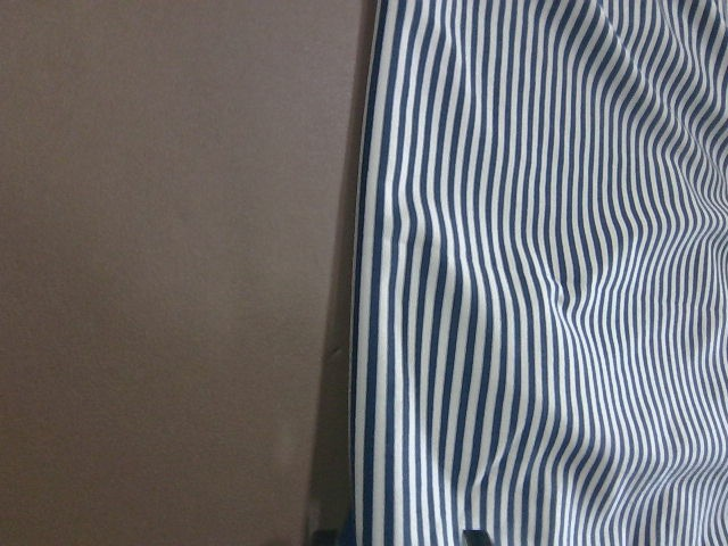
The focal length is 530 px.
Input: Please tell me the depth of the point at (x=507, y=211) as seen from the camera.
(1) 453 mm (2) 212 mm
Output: 2
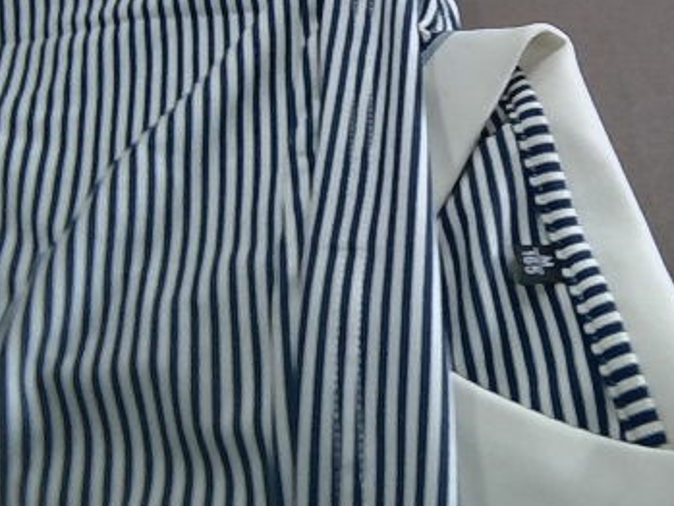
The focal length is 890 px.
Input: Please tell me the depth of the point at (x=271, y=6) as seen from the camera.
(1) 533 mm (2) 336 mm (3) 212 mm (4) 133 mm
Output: 2
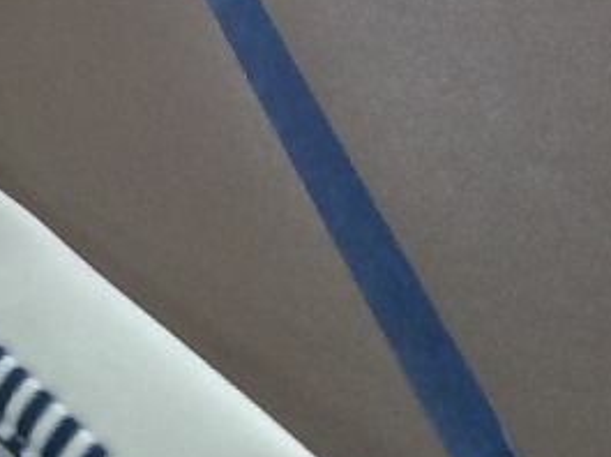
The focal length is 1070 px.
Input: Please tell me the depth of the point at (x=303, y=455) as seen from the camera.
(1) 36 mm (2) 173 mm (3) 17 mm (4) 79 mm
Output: 2
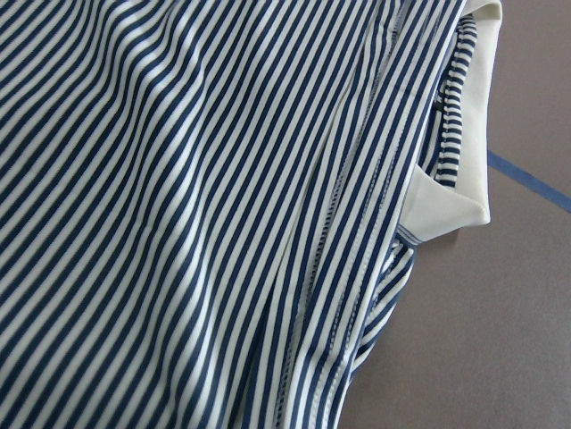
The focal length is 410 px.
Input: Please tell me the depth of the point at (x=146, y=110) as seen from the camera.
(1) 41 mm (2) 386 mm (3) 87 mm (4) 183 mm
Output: 4
